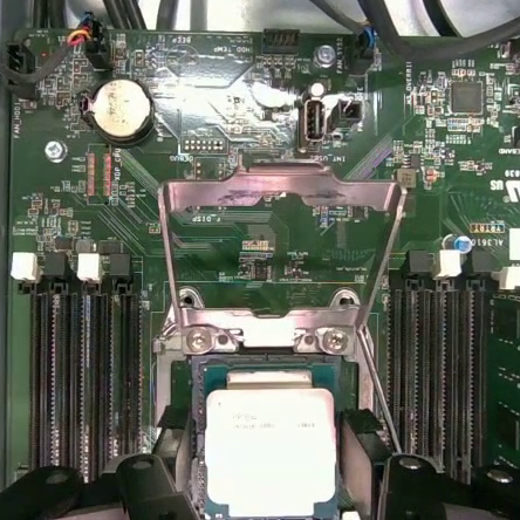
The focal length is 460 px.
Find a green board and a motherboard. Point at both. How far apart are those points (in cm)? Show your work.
Green board: pixel (438, 122), depth: about 16.8 cm
Motherboard: pixel (433, 198), depth: about 16.8 cm
Gap across the image: about 2.8 cm
Depth gap = 16.8 - 16.8 = 0.0 cm
Straight-line distance = sqrt(gap across the image^2 + depth gap^2) = sqrt(2.8^2 + 0.0^2) = 2.8 cm
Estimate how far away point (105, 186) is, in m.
0.164
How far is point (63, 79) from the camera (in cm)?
16.5
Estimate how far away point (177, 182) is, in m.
0.164
